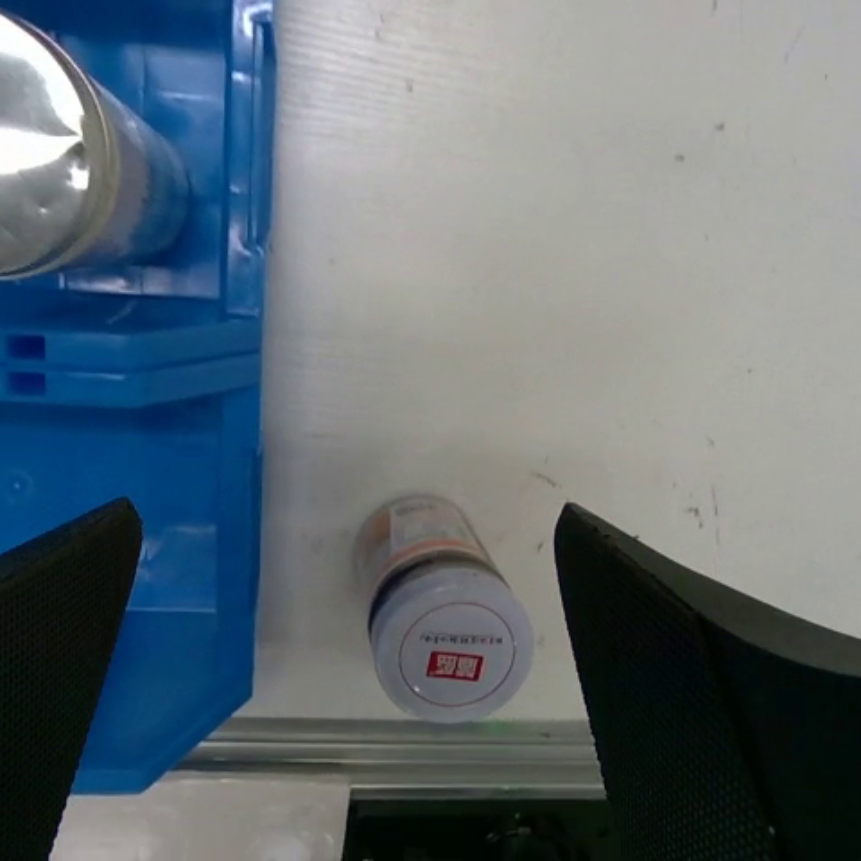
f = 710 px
Query: Which is nearest the camera out of the short round-lidded jar located at (449, 626) and the blue bin located at (61, 359)?
Result: The blue bin
Query: Test: the short round-lidded jar located at (449, 626) width greater than 0.9 inches? True or false?
Result: True
